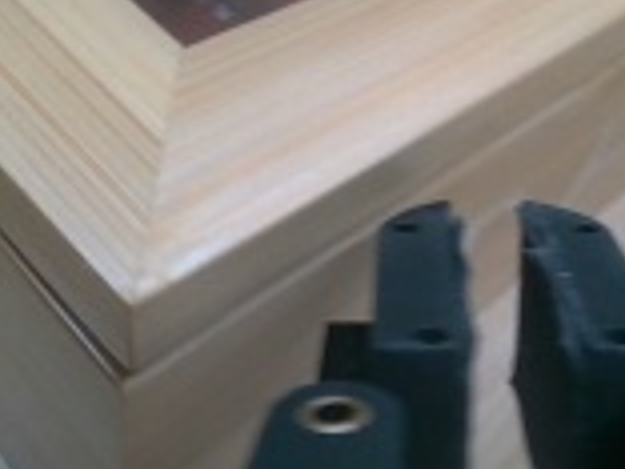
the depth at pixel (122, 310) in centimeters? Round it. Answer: 8 cm
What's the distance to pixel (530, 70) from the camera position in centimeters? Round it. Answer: 9 cm
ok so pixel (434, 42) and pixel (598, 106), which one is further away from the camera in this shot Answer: Pixel (598, 106)
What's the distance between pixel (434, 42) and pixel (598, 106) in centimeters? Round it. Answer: 6 cm
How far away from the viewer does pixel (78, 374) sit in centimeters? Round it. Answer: 8 cm
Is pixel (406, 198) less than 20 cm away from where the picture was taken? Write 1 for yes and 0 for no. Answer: 1
